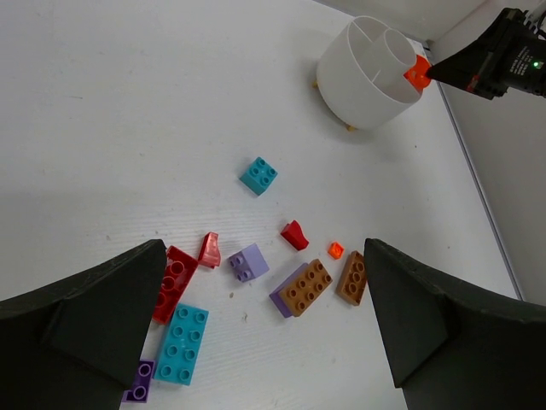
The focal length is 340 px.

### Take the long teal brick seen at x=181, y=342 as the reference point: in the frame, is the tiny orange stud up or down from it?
up

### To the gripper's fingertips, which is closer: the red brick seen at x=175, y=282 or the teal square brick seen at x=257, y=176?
the red brick

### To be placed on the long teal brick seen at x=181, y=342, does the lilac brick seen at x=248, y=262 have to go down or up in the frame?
down

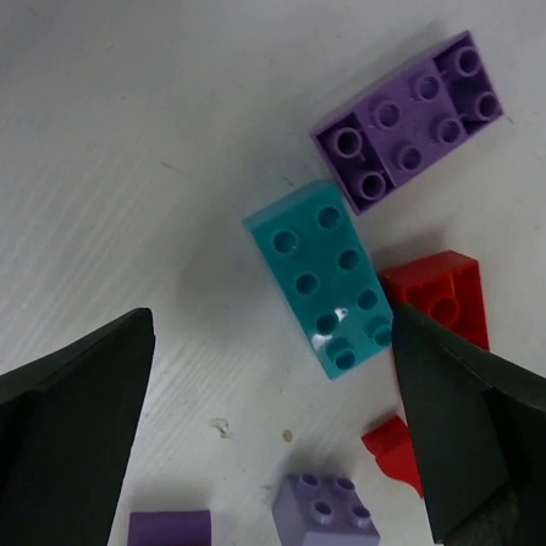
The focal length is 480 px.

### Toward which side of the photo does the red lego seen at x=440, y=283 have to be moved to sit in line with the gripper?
left

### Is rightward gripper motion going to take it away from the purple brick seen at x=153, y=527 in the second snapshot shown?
yes

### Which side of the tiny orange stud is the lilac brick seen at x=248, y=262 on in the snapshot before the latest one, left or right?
left

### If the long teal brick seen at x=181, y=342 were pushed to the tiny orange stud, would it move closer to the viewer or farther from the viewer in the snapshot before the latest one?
farther

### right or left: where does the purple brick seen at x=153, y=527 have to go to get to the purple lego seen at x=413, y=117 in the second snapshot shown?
right

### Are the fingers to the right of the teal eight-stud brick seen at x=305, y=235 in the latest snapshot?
no

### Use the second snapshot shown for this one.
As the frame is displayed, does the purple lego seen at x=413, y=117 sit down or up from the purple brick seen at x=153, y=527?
up

